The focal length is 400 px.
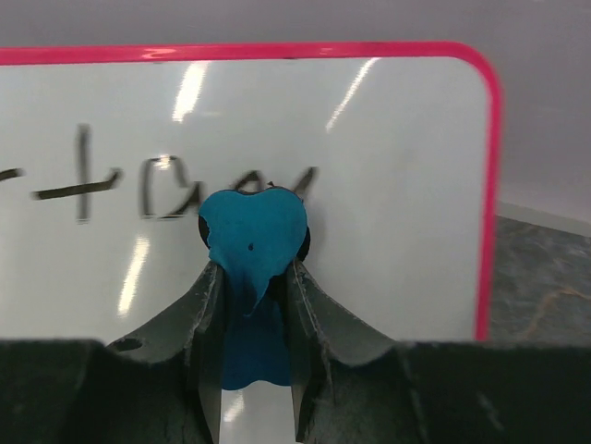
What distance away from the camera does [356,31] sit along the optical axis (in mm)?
275

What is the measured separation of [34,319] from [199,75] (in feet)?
0.346

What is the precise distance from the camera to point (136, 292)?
0.144m

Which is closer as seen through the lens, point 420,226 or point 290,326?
point 290,326

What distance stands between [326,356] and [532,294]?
1.140ft

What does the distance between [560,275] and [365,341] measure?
0.359m

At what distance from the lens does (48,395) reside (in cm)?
3.0

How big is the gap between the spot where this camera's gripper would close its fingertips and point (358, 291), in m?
0.042

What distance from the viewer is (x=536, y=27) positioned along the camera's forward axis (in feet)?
0.833

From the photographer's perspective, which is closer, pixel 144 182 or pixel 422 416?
pixel 422 416

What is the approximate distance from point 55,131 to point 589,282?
41.8cm

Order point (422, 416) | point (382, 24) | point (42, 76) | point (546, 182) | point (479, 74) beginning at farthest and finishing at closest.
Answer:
point (546, 182) > point (382, 24) > point (479, 74) > point (42, 76) > point (422, 416)

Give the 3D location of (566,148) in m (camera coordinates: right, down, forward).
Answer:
(0.214, -0.058, 0.334)

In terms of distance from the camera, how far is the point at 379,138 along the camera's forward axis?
0.147 metres

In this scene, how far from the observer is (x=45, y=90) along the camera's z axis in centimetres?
12.1

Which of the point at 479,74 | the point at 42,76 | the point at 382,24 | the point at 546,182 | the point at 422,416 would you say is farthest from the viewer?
the point at 546,182

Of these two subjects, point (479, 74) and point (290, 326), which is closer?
point (290, 326)

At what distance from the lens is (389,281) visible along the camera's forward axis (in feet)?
0.532

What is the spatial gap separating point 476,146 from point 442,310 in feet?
0.219

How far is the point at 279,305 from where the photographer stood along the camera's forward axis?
0.434ft

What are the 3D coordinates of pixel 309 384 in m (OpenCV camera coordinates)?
(0.003, 0.034, 0.083)

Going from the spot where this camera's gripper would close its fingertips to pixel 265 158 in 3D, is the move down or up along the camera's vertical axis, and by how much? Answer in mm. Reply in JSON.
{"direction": "up", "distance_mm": 40}

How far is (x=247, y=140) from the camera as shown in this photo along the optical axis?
0.138 metres

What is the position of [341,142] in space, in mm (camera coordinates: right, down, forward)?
(16, -28, 145)

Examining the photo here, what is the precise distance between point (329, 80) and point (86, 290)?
0.114 metres

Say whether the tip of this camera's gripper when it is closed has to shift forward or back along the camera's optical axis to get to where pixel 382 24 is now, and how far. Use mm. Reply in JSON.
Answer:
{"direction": "forward", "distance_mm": 119}

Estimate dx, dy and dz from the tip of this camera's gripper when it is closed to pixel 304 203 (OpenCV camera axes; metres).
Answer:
(0.017, -0.024, -0.001)
